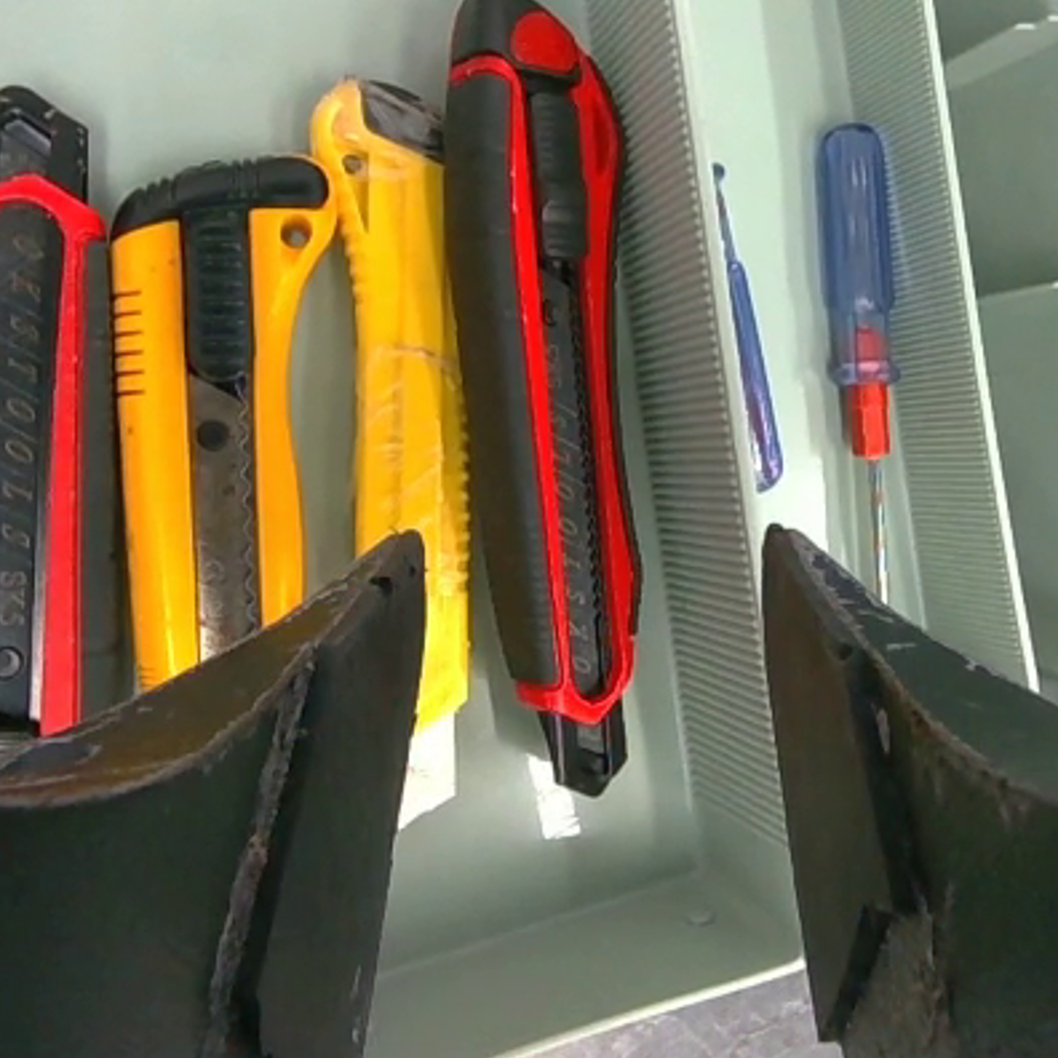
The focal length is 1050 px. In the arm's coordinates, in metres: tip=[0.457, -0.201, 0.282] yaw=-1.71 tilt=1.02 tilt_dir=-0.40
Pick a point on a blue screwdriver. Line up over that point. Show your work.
Blue screwdriver: at (853, 180)
Spot straight below the gripper: (479, 556)
Gap right in the picture: about 0.135 m
Gap up in the picture: about 0.112 m
Picture right, in the arm's axes = (cos(yaw), sin(yaw)) = (cos(-1.71), sin(-1.71)) = (-0.139, -0.990)
Picture up, in the arm's axes = (-sin(yaw), cos(yaw)) = (0.990, -0.139)
Move = gap right * picture right + gap up * picture up = 0.135 * (-0.139, -0.990) + 0.112 * (0.990, -0.139) = (0.092, -0.149) m
Target = tip + move = (0.457, -0.201) + (0.092, -0.149) = (0.549, -0.350) m
Length of the move = sqrt(0.092^2 + (-0.149)^2) = 0.175 m
Already lined up (within 0.02 m)? 0.175 >= 0.02, so no
